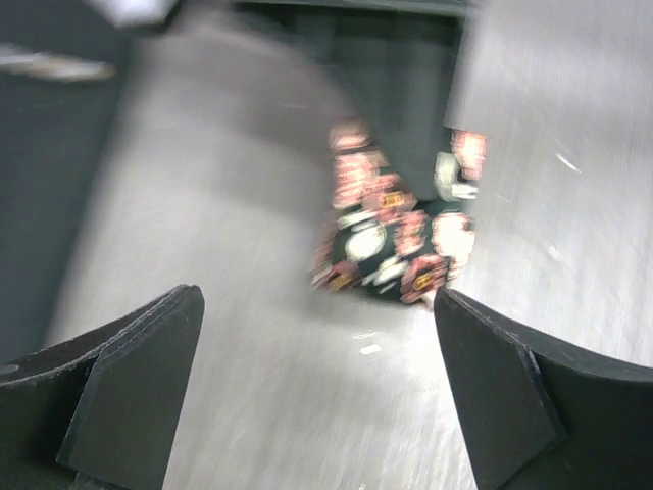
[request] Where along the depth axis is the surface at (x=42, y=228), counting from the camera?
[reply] 25.4cm
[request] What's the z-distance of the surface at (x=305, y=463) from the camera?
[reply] 23.7cm
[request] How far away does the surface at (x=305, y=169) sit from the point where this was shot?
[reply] 27.7cm
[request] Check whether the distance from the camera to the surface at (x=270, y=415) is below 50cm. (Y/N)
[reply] Y
